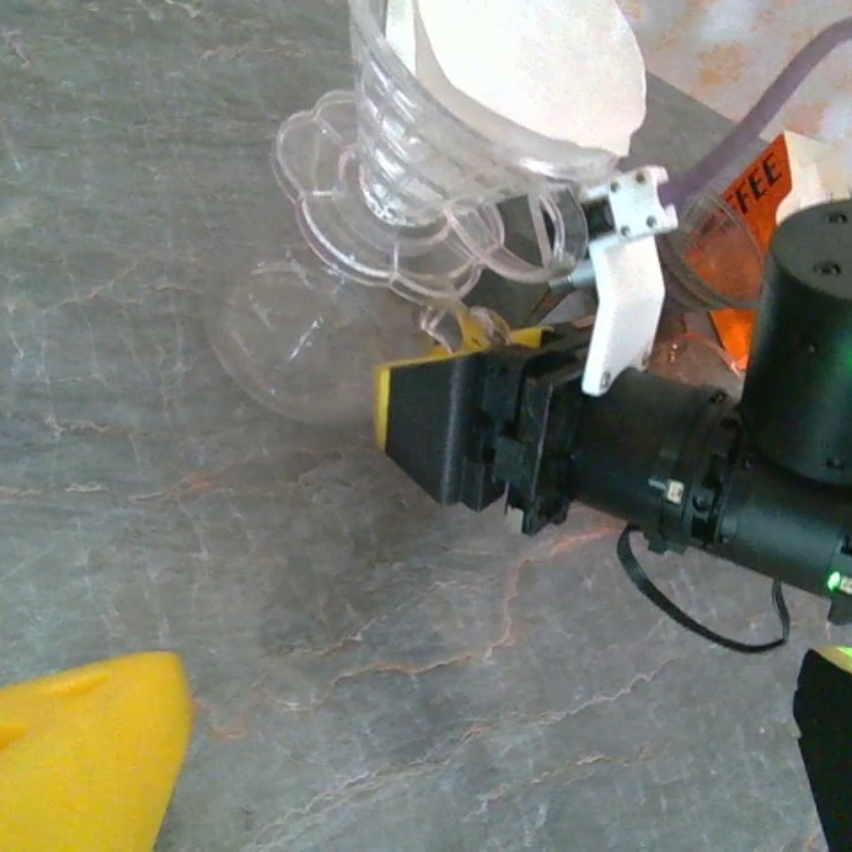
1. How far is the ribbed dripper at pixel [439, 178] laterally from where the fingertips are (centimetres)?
Left by 1.6 centimeters.
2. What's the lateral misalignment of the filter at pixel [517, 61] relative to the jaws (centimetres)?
Right by 0.7 centimeters.
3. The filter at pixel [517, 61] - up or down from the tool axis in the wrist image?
Up.
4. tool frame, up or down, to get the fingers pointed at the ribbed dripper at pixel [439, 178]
Up.
